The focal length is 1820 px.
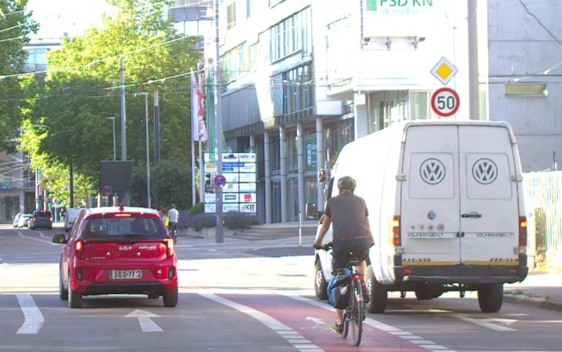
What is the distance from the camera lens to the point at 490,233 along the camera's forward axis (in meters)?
24.2

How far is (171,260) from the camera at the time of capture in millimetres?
26417

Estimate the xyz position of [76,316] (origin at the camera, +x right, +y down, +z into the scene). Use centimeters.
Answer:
(-271, 185, 2400)

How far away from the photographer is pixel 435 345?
1929 cm

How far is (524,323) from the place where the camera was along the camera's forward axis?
76.3 ft

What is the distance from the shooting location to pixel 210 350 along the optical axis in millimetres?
18397

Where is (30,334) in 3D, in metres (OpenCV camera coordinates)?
(-2.87, 1.81, 20.73)

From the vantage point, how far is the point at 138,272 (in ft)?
86.6

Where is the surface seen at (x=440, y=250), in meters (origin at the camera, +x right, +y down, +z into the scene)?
(2.11, 0.98, 23.98)

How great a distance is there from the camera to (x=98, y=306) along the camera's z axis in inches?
1049

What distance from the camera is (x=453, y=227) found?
79.0ft

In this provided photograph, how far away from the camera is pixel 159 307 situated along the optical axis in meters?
26.3
